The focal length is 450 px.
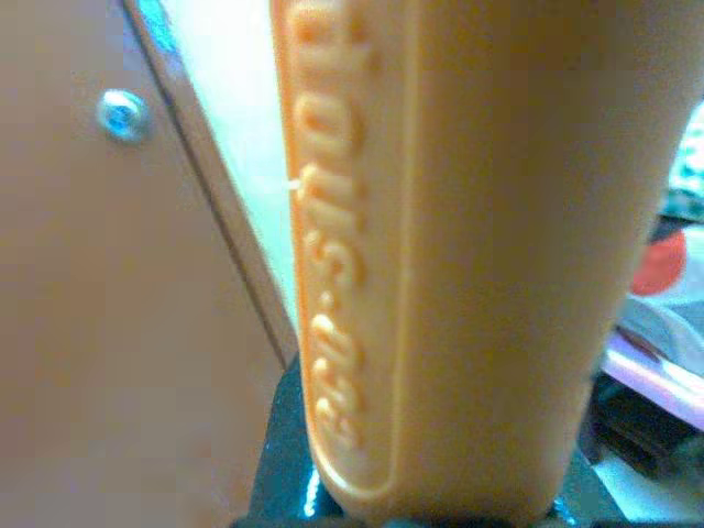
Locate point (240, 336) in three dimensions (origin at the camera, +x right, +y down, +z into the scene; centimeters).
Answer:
(-18.1, 11.3, 69.6)

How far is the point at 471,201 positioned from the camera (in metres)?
0.043

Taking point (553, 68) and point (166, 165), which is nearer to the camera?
point (553, 68)

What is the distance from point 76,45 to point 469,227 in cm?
62.1

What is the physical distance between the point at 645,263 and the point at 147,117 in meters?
0.703

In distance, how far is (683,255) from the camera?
23.11 inches

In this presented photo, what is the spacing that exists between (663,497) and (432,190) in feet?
3.476

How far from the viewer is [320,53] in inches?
1.72

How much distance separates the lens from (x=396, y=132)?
4.3 centimetres

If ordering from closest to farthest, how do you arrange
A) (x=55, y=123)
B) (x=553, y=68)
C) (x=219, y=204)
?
(x=553, y=68) < (x=55, y=123) < (x=219, y=204)

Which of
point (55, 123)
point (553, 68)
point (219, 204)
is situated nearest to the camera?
point (553, 68)

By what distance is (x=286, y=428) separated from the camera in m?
0.074

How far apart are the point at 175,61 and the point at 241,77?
3.23 inches

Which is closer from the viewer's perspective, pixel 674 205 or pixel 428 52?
pixel 428 52

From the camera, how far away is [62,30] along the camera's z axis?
1.642ft

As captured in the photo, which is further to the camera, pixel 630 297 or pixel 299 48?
pixel 630 297

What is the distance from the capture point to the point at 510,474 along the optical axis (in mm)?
60

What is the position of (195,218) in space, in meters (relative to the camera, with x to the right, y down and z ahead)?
(-0.222, -0.062, 0.614)

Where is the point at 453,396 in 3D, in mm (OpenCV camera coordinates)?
(12, 16, 53)

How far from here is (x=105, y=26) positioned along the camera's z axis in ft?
1.687

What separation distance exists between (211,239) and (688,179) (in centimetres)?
62.6

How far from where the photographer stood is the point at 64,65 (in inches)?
20.03
